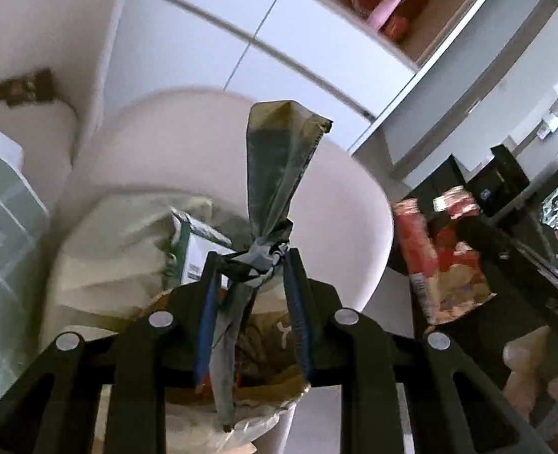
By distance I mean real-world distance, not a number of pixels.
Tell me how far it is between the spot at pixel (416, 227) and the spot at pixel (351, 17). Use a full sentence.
distance from the spot at pixel (416, 227) to the spot at pixel (351, 17) is roughly 691 mm
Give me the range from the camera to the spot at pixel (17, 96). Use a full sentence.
Along the camera's viewing axis, the spot at pixel (17, 96) is 545 mm out.
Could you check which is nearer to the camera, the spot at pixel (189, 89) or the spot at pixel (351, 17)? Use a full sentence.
Comparing how far the spot at pixel (189, 89) and the spot at pixel (351, 17) are from the camera, the nearer is the spot at pixel (189, 89).
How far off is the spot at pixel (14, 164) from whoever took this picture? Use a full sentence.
The spot at pixel (14, 164) appears at a camera distance of 208 mm.
